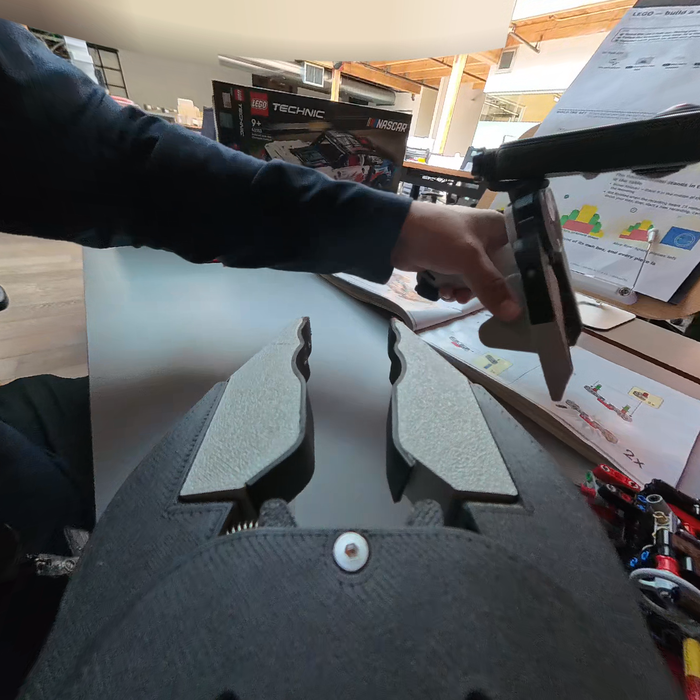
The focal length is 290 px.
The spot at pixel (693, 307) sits 35.9 cm from the camera.
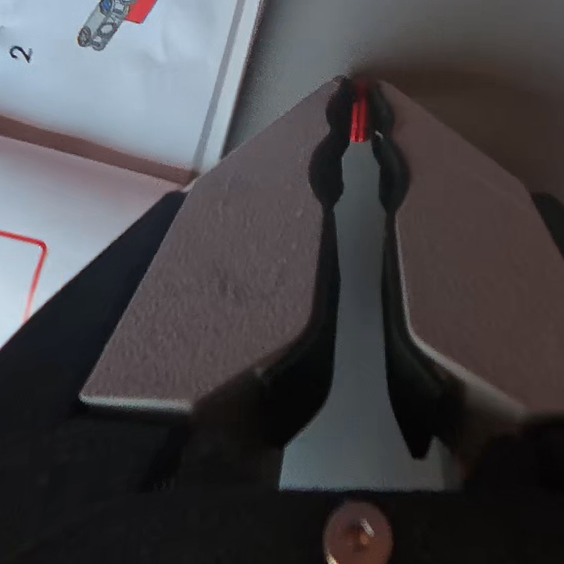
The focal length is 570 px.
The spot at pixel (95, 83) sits 14.9 cm from the camera.
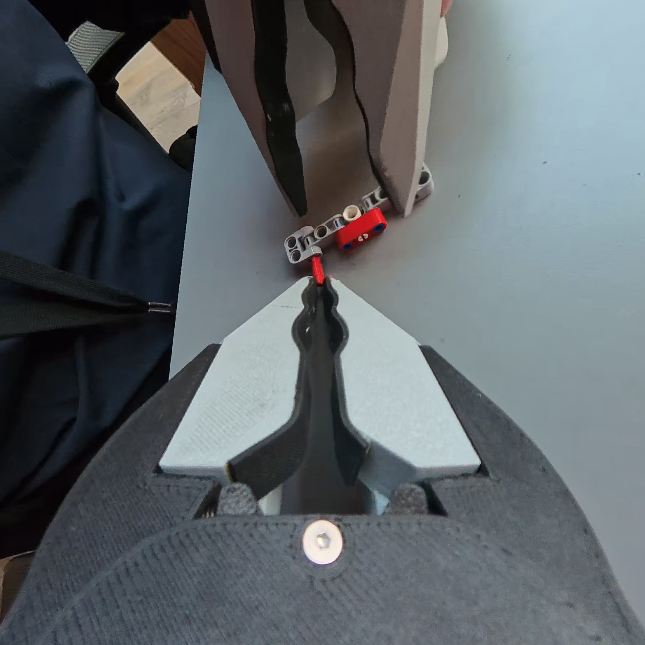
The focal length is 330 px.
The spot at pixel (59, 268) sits 20.1 cm from the camera.
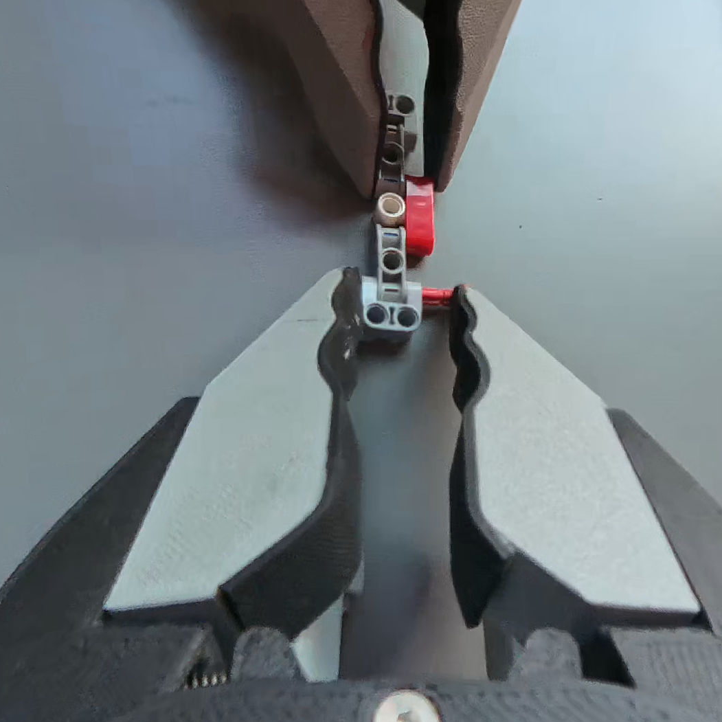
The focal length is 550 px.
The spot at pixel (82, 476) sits 13.4 cm from the camera.
